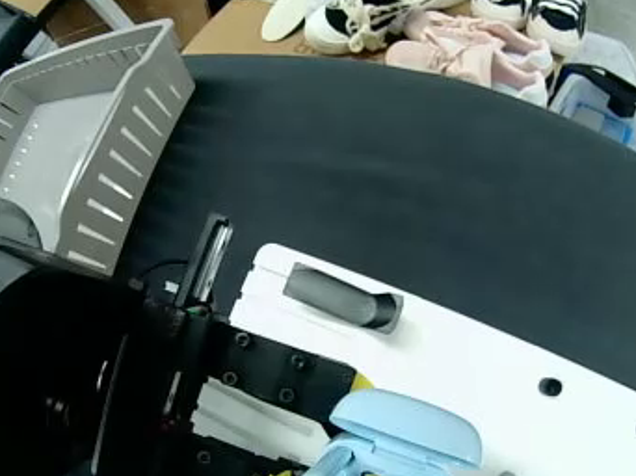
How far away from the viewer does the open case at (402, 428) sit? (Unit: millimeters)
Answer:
98
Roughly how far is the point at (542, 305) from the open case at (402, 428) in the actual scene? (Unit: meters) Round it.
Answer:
0.16
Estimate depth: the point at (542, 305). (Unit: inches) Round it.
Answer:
8
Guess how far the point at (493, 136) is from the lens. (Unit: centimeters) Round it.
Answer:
26
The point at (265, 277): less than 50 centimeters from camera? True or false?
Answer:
True
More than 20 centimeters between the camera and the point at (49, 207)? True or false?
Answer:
True
